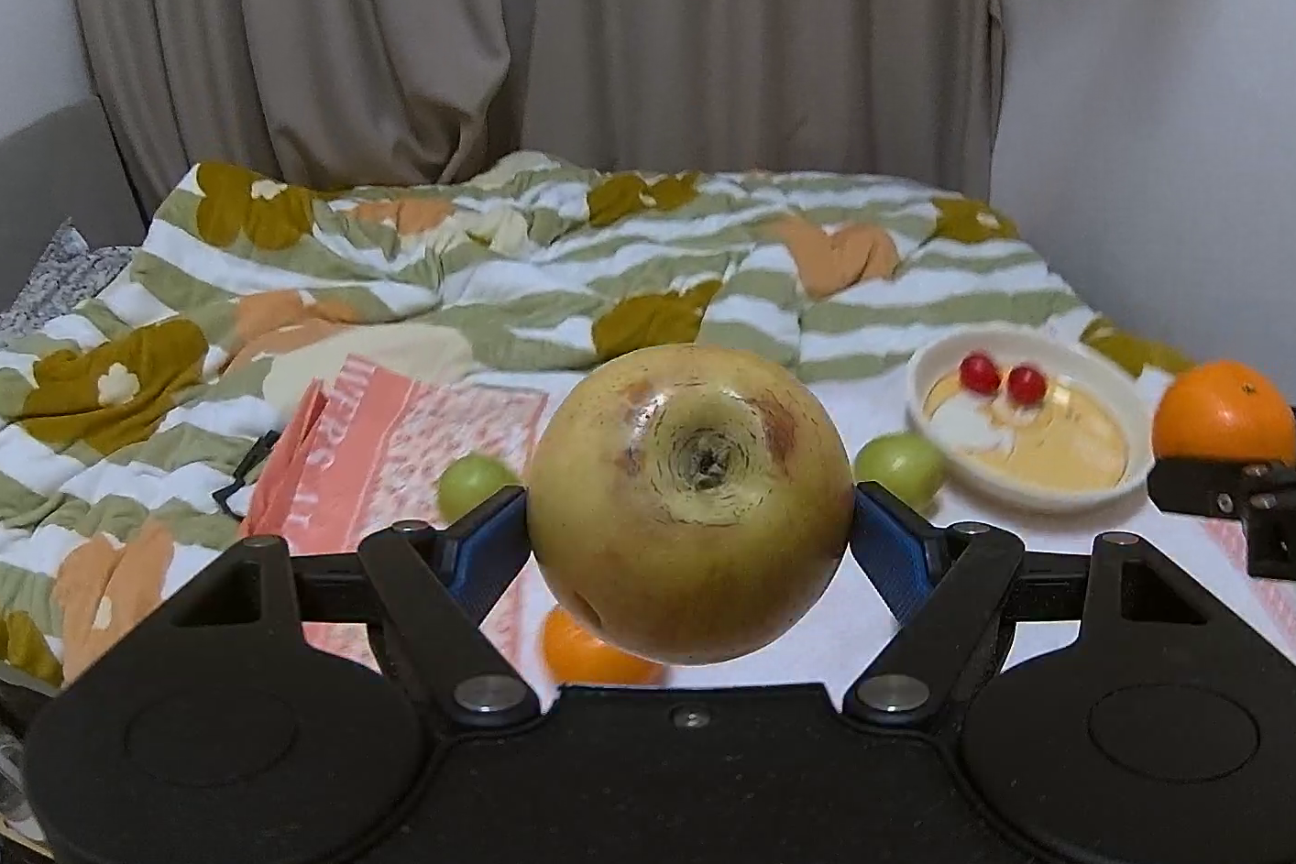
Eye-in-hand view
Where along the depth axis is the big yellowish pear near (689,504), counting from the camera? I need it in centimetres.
11.7

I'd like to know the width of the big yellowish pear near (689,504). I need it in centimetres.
6.4

